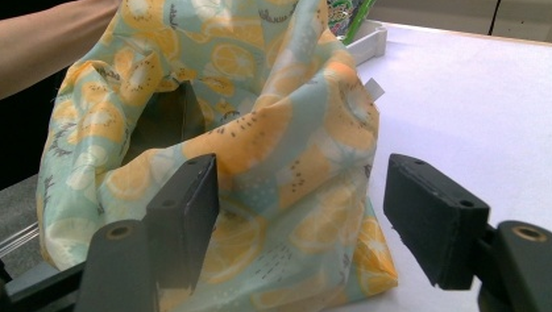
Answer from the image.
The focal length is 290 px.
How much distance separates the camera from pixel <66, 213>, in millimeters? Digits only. 123
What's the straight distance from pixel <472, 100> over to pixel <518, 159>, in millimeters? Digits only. 93
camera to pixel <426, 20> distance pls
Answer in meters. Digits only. 1.391
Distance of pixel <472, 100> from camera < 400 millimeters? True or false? true
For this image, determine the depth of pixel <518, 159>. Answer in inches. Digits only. 9.0
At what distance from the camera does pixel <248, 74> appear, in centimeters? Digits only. 18.8
